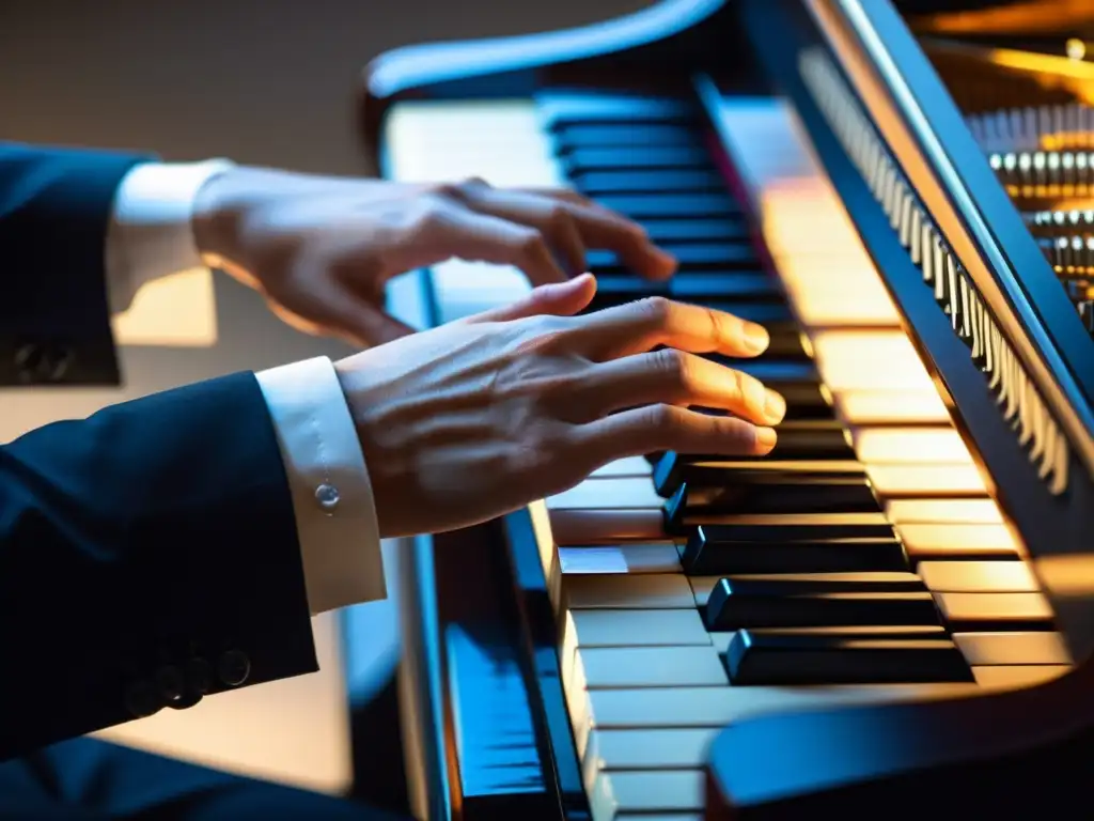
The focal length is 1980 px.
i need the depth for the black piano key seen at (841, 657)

~70.9 centimetres.

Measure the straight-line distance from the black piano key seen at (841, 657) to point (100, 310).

~49.0 centimetres.

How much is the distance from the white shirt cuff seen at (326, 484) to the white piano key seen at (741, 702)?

~18.1 centimetres.

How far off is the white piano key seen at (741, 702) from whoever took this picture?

~69.8 centimetres.

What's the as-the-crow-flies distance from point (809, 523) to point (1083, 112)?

~31.6 centimetres.

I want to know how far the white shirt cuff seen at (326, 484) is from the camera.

~75.8 centimetres.

